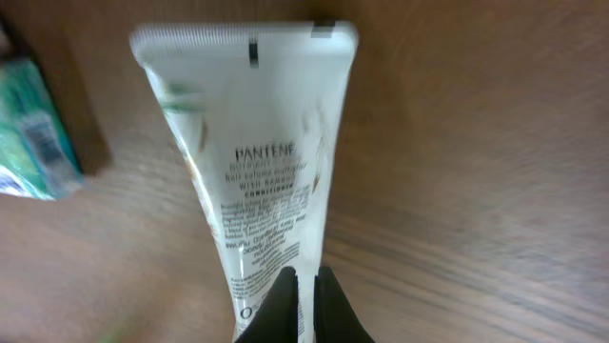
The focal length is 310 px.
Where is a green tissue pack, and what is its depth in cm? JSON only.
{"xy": [41, 175], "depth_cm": 17.2}
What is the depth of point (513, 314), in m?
0.149
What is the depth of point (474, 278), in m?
0.147
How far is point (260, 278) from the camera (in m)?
0.128
